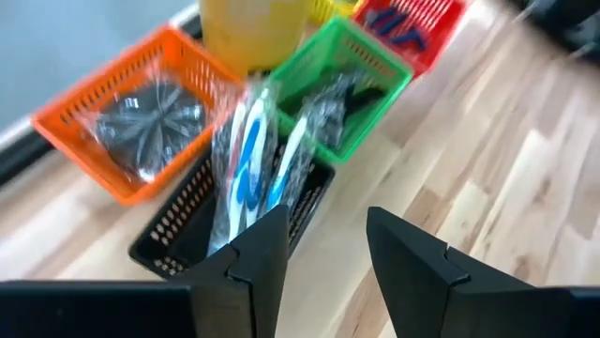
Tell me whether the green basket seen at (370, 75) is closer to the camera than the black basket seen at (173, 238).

no

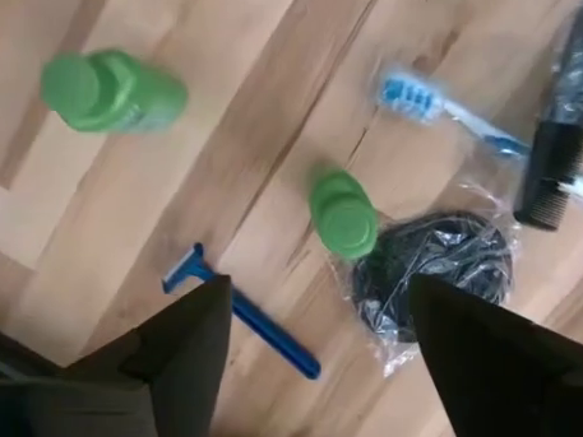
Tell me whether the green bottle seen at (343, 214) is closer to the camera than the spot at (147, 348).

no

